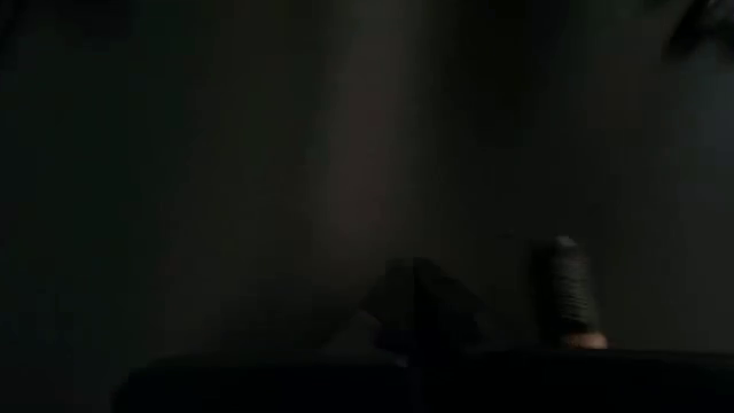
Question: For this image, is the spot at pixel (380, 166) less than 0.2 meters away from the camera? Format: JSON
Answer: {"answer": true}

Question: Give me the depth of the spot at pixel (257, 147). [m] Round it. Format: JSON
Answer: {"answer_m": 0.15}

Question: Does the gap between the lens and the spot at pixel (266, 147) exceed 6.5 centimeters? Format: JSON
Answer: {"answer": true}

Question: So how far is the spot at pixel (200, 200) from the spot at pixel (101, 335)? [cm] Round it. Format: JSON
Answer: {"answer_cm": 5}

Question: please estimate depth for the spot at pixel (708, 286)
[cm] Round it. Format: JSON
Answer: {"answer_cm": 14}

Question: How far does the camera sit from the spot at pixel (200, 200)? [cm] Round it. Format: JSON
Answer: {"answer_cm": 14}

